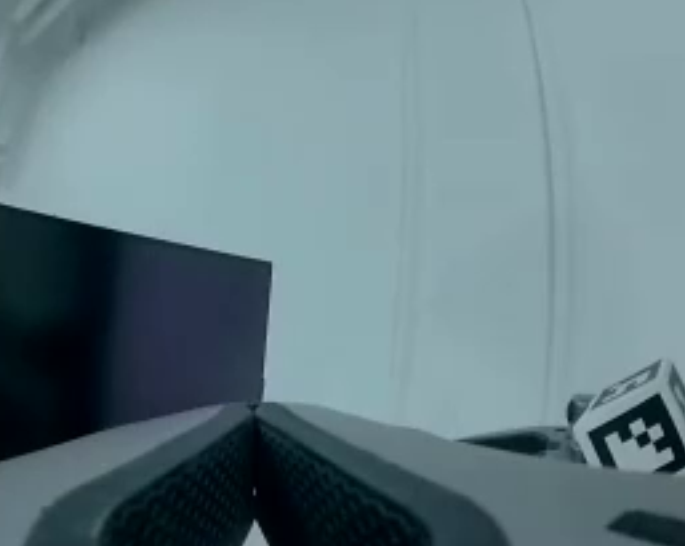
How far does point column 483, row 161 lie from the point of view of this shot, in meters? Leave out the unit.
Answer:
0.880
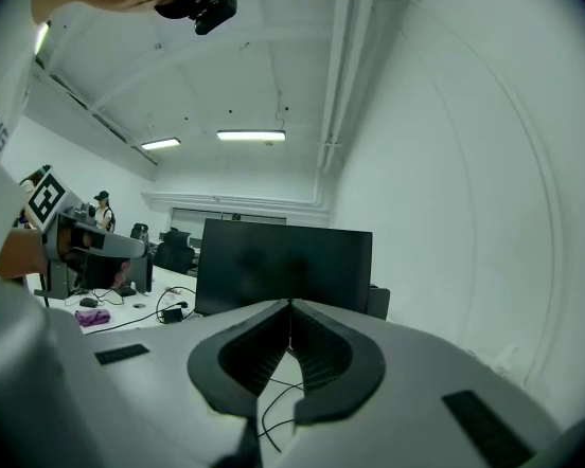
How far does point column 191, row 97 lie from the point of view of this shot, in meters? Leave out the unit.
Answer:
2.033
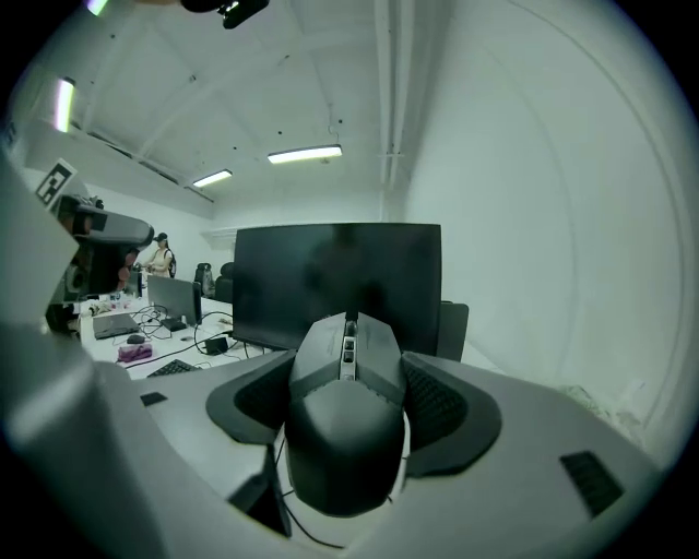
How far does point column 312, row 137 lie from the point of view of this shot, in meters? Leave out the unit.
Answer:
2.328
